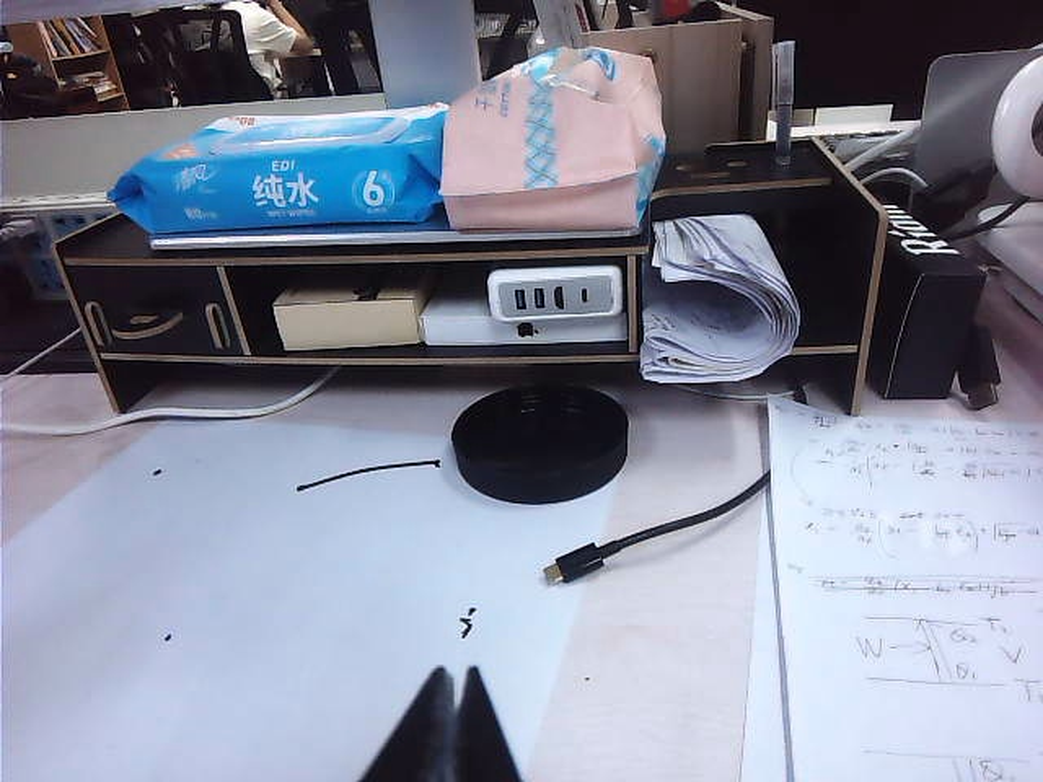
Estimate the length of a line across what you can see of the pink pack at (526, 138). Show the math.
Physical size ≈ 12.7 cm
Endpoints: (445, 138), (664, 138)
Size in the image = 664 − 445 = 219 px
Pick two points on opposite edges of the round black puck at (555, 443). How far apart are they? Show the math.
Physical size ≈ 9.7 cm
Endpoints: (453, 443), (626, 443)
Size in the image = 626 − 453 = 173 px
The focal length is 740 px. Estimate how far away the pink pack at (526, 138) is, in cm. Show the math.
Depth = focal length × physical size ÷ size in the image = 740 × 12.7 ÷ 219 = 42.9 cm
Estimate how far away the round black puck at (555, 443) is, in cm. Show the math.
Depth = focal length × physical size ÷ size in the image = 740 × 9.7 ÷ 173 = 41.5 cm
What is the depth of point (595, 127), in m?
0.397
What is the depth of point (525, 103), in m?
0.409
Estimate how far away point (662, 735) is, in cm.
26.4
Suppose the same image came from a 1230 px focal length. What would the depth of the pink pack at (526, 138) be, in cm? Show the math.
Depth = focal length × physical size ÷ size in the image = 1230 × 12.7 ÷ 219 = 71.3 cm
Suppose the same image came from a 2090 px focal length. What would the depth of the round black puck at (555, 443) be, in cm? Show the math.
Depth = focal length × physical size ÷ size in the image = 2090 × 9.7 ÷ 173 = 117.2 cm
